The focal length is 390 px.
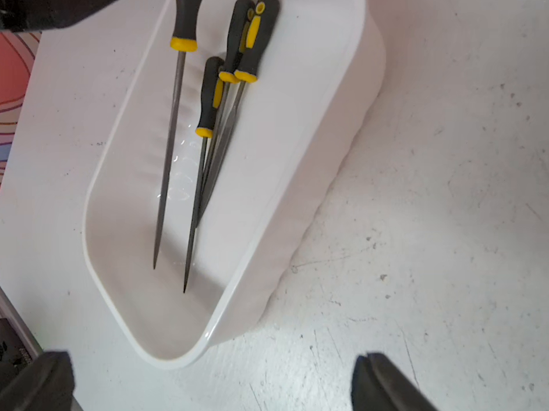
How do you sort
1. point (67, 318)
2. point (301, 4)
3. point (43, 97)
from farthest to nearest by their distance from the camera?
point (43, 97) → point (67, 318) → point (301, 4)

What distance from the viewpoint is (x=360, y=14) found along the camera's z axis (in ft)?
0.609

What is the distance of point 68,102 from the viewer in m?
0.479

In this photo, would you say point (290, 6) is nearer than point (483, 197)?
No

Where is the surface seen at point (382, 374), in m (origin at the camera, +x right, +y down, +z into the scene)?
(0.022, 0.033, 0.092)

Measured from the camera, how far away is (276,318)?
0.270m

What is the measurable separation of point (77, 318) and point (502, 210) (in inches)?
15.07

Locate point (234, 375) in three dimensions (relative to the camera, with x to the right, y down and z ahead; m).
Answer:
(-0.030, 0.108, 0.283)

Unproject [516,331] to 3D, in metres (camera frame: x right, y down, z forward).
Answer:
(0.107, 0.051, 0.202)

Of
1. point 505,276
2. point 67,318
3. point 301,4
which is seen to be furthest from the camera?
point 67,318

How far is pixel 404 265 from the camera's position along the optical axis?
0.230 metres

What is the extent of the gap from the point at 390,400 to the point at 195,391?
24.9cm

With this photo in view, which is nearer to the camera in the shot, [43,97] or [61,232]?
[61,232]

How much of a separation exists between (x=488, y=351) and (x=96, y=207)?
0.270 meters

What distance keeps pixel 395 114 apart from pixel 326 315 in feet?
0.393

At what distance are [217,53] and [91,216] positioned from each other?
0.167m

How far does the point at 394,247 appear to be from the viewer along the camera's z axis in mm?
234

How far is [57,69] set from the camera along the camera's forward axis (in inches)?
20.15

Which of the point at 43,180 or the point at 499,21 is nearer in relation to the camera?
the point at 499,21

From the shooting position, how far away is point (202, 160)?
316 millimetres

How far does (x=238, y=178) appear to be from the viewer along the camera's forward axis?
30.0 centimetres

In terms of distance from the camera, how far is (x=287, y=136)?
0.279m

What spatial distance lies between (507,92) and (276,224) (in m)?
0.133
